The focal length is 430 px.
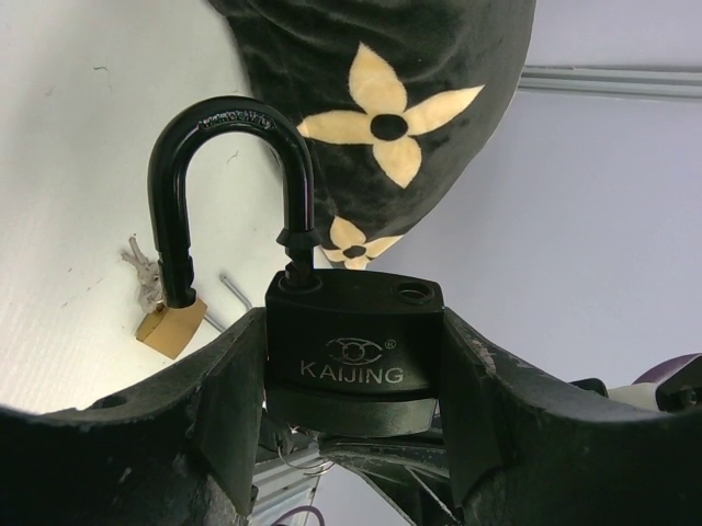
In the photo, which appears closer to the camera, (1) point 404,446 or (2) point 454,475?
(2) point 454,475

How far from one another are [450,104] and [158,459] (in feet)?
1.259

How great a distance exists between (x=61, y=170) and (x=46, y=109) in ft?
0.123

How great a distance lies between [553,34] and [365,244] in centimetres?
45.8

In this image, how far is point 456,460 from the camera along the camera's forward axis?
10.8cm

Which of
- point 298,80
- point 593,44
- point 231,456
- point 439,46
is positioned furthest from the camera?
point 593,44

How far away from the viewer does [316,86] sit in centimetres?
36.2

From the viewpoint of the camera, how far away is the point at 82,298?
12.04 inches

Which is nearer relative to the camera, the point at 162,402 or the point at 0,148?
the point at 162,402

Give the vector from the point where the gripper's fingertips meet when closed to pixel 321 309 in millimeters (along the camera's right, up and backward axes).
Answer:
(-8, 6, 27)

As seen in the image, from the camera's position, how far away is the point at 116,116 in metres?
0.297

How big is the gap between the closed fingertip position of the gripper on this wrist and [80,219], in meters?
0.241

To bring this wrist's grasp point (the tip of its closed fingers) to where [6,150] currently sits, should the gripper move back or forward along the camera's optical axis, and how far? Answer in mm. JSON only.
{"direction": "forward", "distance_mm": 96}

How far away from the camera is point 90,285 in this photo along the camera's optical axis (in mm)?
309

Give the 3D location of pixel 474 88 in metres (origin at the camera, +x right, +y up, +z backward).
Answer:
(0.106, 0.158, -0.387)

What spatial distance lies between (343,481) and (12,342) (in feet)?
1.996

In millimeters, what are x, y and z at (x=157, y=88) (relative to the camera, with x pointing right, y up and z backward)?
(-150, 131, -318)

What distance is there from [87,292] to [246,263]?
0.167 metres

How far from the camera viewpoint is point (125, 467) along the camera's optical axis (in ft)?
0.177

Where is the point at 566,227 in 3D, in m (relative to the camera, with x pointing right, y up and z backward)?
(0.337, 0.056, -0.687)

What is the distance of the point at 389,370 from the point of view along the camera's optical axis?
0.413ft

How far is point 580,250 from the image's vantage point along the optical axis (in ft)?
2.202

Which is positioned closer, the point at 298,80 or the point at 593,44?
the point at 298,80

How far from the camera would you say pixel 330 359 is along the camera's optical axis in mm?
125

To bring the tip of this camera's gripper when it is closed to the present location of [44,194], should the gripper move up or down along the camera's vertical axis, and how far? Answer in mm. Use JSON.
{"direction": "up", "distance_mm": 62}

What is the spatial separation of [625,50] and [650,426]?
31.37 inches

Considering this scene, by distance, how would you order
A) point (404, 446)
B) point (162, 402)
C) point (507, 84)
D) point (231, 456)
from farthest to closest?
1. point (507, 84)
2. point (404, 446)
3. point (231, 456)
4. point (162, 402)
